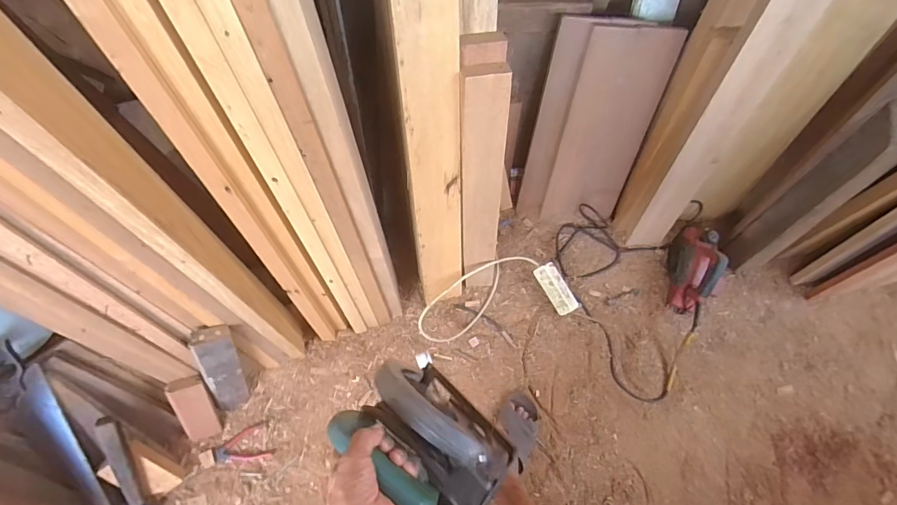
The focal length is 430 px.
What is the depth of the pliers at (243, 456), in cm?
116.9
